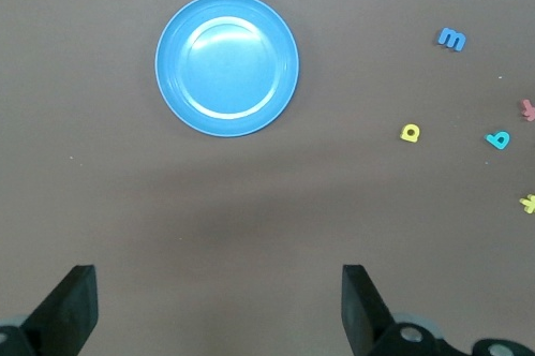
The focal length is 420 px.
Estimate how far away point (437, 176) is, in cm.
62.2
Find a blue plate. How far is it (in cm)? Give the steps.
Pixel: (227, 54)
Edges: (176, 14), (277, 115)
Apparent size = √((277 - 176)² + (115 - 14)²) = 143 px
Physical size ≈ 19.8 cm
Depth = focal length × physical size / apparent size = 420 × 19.8 / 143 = 58.2 cm
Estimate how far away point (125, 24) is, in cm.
59.4
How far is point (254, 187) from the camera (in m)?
0.623
